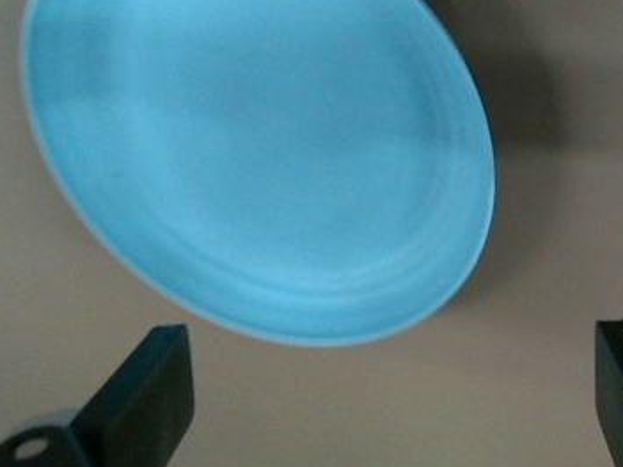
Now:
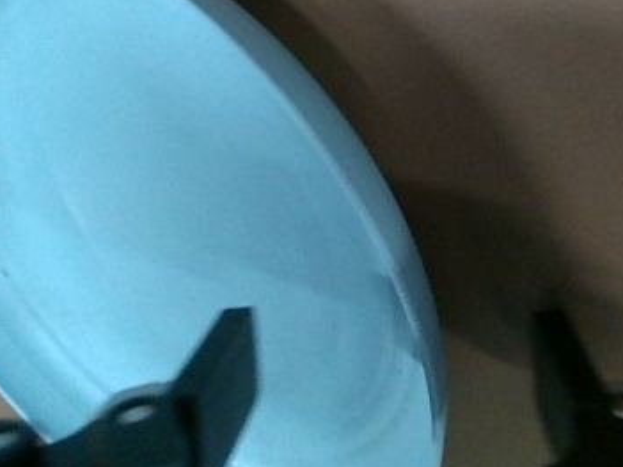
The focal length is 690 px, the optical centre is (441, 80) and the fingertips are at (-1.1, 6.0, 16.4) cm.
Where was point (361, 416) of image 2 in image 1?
[419, 220]
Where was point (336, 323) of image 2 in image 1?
[400, 162]
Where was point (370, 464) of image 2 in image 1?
[432, 249]
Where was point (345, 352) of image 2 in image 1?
[406, 181]
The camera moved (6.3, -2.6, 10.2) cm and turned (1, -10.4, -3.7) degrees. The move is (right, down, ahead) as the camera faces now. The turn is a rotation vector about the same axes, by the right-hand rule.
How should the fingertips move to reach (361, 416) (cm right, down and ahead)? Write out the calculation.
Same point in image 1: (419, 220)
Lens distortion: small
With the camera's turn undone = (419, 220) rotated by (-1, 10.4, 3.7) degrees = (536, 236)
Shift in y = 236 - 416 = -180 px
Pixels from centre = 236 - 80 = 156 px
Depth = (focal length * move down - pixels from centre * move ahead) / shift = (690 * (-2.6) - 156 * 10.2) / (-180) = (-1794 - 1591.2) / (-180) = -3385.2 / (-180) = 18.8 cm
Right of the camera = (x - centre x) * depth / focal length = (361 - 441) * 18.8 / 690 = -2.2 cm
Down from the camera = (y - centre y) * depth / focal length = (416 - 80) * 18.8 / 690 = 9.2 cm
Offset = (right, down, depth) - fingertips = (-2.2, 9.2, 18.8) - (-1.1, 6.0, 16.4) = (-1.1, 3.2, 2.4) cm
Between the fingers? no
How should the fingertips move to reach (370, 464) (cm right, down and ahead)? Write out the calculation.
Same point in image 1: (432, 249)
Lens distortion: small
With the camera's turn undone = (432, 249) rotated by (-1, 10.4, 3.7) degrees = (547, 267)
Shift in y = 267 - 464 = -197 px
Pixels from centre = 267 - 80 = 187 px
Depth = (focal length * move down - pixels from centre * move ahead) / shift = (690 * (-2.6) - 187 * 10.2) / (-197) = (-1794 - 1907.4) / (-197) = -3701.4 / (-197) = 18.8 cm
Right of the camera: about -2.0 cm
Down from the camera: about 10.6 cm
Offset = (right, down, depth) - fingertips = (-2.0, 10.6, 18.8) - (-1.1, 6.0, 16.4) = (-0.9, 4.6, 2.4) cm
Between the fingers? no
